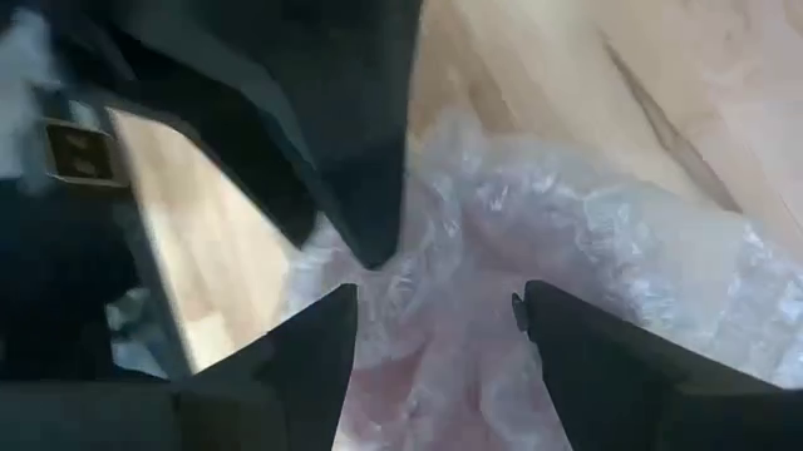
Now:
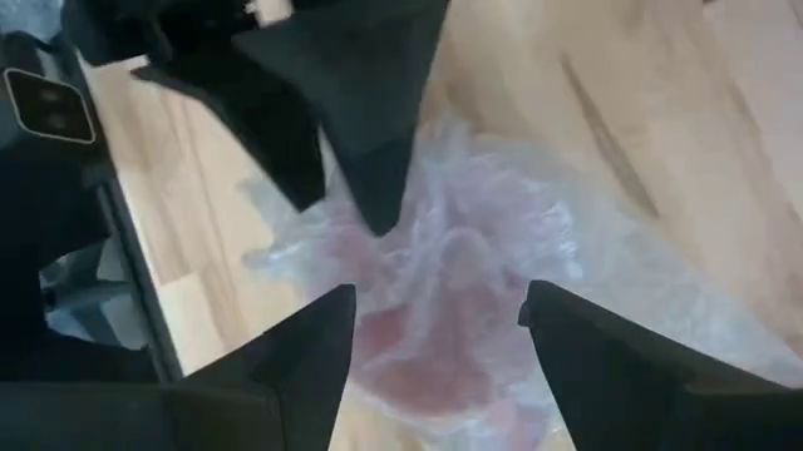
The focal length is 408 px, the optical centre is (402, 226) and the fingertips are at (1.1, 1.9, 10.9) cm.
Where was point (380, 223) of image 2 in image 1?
[371, 254]
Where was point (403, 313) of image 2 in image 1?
[416, 364]
